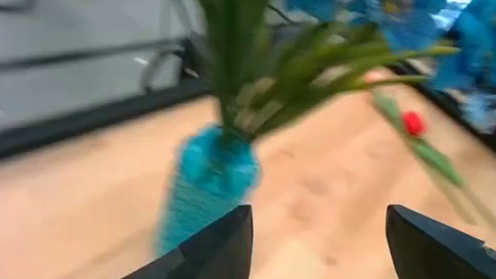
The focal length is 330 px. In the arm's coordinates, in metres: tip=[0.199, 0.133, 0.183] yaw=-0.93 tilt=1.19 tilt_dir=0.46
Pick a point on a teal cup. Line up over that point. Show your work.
Teal cup: at (208, 188)
Where the gripper would land: below the picture
Gap right in the picture: about -0.031 m
Gap up in the picture: about 0.071 m
Picture right, in the arm's axes = (cos(yaw), sin(yaw)) = (cos(-0.93), sin(-0.93)) = (0.598, -0.802)
Picture up, in the arm's axes = (-sin(yaw), cos(yaw)) = (0.802, 0.598)
Move = gap right * picture right + gap up * picture up = -0.031 * (0.598, -0.802) + 0.071 * (0.802, 0.598) = (0.038, 0.067) m
Target = tip + move = (0.199, 0.133) + (0.038, 0.067) = (0.237, 0.200) m
Distance to move = sqrt(0.038^2 + 0.067^2) = 0.077 m
Lined up before the move (within 0.02 m)? 0.077 >= 0.02, so no
